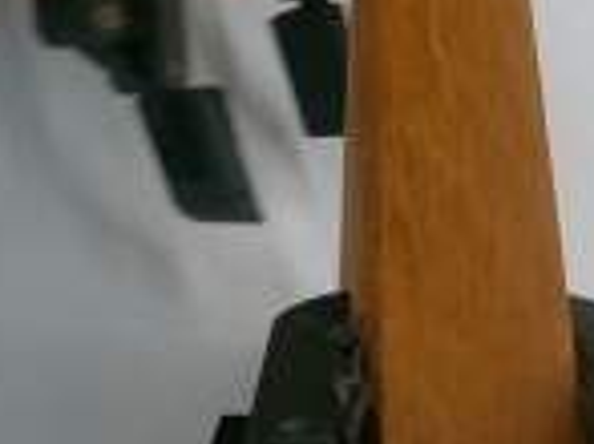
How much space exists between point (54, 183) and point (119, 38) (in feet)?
0.24

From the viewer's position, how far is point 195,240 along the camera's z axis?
0.28 meters

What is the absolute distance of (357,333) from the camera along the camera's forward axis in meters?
0.09

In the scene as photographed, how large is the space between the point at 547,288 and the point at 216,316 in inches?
7.22

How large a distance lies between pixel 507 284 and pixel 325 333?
0.066 feet

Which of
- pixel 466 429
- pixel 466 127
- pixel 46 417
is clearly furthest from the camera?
pixel 46 417

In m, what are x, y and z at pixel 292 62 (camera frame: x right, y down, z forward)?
(0.000, -0.049, 0.281)

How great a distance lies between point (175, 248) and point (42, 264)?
0.04 meters

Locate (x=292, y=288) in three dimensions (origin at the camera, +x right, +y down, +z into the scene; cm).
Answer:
(-0.1, 2.1, 27.8)

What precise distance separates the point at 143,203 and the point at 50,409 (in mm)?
71

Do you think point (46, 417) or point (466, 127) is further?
point (46, 417)

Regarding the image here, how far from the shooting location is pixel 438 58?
109 millimetres

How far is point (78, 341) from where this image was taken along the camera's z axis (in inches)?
9.63

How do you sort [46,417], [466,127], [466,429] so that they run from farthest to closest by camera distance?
[46,417] → [466,127] → [466,429]

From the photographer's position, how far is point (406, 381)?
8.3cm

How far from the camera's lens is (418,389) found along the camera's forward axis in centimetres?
8.2

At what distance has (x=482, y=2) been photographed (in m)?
0.12

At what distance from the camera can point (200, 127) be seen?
22.3cm

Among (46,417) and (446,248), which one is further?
(46,417)

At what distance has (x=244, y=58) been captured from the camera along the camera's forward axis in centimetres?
32.0

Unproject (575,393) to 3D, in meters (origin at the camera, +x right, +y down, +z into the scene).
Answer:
(0.027, 0.017, 0.083)
